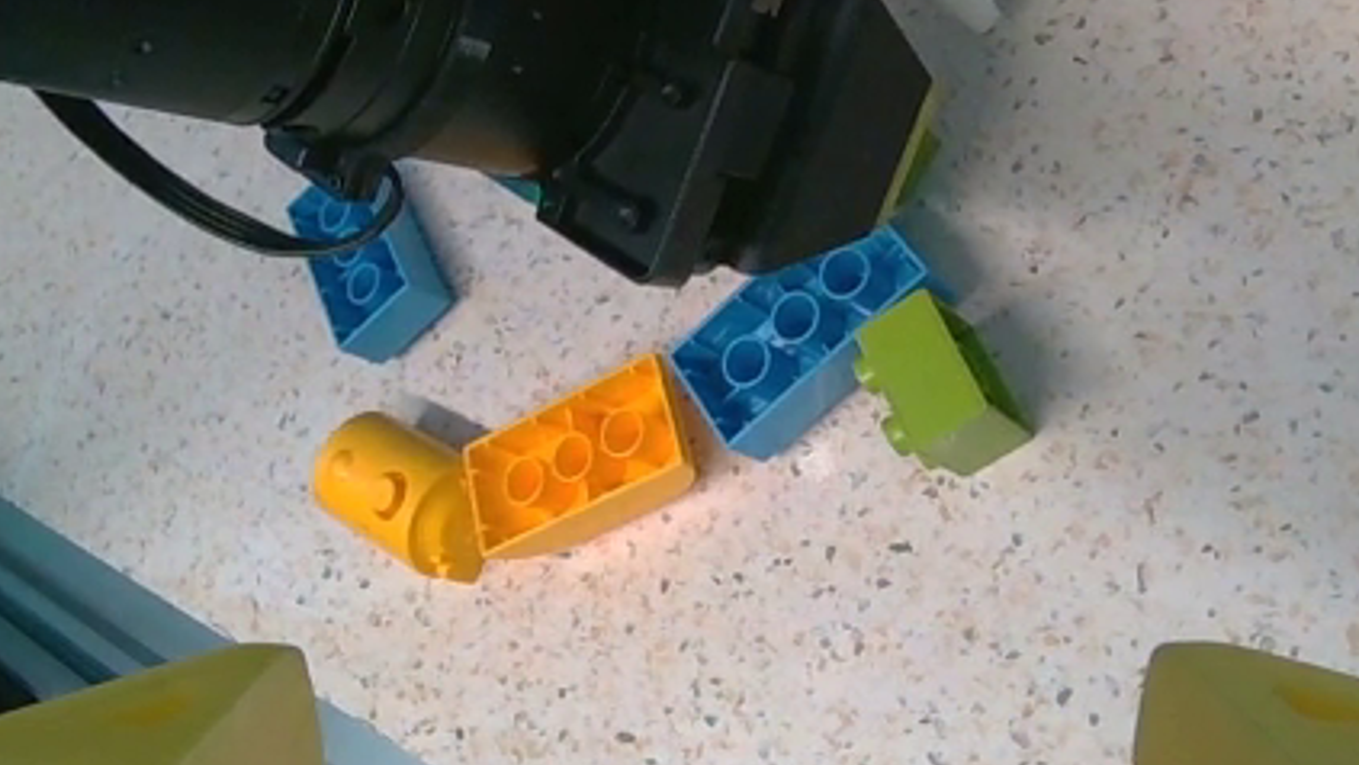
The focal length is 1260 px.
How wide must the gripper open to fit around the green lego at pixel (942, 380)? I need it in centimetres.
2.6 cm
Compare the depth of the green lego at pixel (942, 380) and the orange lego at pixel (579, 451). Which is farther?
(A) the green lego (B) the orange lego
B
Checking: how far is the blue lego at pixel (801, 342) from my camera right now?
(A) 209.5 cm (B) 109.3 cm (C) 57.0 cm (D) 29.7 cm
D
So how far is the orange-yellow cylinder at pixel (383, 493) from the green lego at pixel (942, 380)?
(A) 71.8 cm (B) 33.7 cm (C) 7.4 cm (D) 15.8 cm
D
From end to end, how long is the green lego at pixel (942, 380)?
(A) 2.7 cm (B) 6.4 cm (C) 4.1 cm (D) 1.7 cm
C
